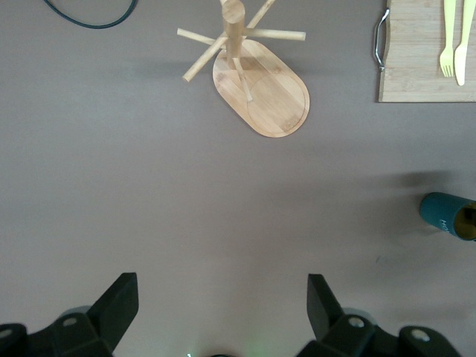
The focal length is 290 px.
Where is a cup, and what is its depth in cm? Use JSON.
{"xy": [446, 216], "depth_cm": 56.9}
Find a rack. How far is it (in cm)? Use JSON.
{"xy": [256, 92], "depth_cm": 58.5}
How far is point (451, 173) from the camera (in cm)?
64.3
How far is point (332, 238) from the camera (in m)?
0.67
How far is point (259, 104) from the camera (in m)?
0.59
